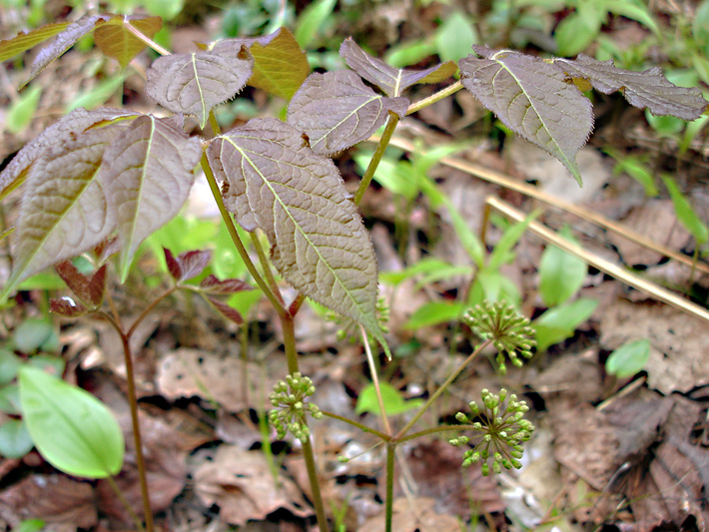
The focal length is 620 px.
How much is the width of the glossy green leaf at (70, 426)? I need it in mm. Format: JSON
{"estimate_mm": 36}
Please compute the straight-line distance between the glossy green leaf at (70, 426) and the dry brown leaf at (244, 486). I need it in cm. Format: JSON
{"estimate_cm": 8.8}
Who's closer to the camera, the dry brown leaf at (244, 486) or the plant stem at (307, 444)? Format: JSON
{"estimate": "plant stem"}
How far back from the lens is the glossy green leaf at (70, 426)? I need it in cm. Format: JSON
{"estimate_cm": 28.4}
